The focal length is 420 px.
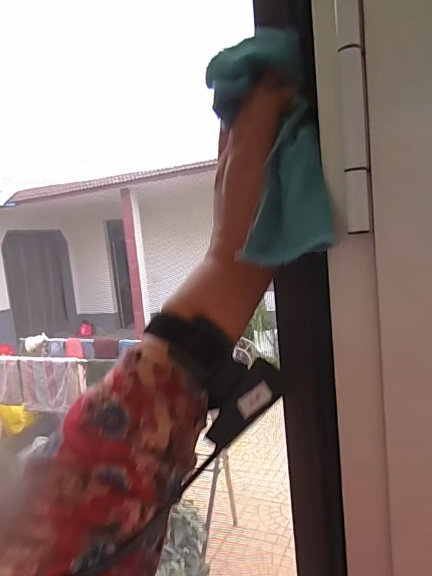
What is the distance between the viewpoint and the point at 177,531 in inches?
66.51

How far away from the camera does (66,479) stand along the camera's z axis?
0.234 meters

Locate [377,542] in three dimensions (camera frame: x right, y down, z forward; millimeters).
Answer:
(114, 179, 297)

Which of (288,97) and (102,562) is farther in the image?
(288,97)

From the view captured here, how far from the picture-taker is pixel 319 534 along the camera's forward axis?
395 mm

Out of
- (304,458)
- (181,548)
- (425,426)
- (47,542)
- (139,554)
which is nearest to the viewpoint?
(47,542)

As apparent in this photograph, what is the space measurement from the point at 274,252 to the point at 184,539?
176.0 centimetres

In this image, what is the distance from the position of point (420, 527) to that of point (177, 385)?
0.189 m

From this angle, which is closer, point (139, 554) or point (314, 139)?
point (139, 554)

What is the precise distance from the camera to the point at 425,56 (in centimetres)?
24.2

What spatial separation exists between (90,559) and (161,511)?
0.166 ft

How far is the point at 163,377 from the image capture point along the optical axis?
25.9 cm

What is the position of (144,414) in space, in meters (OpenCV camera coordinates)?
(-0.042, 0.074, 0.248)

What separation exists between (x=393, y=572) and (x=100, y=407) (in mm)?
233

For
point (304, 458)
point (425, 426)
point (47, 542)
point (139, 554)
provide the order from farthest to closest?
point (304, 458) → point (425, 426) → point (139, 554) → point (47, 542)

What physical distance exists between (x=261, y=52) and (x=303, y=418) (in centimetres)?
30.0

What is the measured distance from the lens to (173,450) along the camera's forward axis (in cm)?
25.4

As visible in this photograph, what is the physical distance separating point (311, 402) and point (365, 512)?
9.8 centimetres

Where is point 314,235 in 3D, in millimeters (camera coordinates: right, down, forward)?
(62, -33, 265)

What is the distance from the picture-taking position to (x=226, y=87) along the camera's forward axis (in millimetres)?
305

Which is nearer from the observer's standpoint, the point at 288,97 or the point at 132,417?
the point at 132,417

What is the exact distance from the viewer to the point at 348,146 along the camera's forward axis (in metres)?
0.259

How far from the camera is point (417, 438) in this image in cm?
27.8
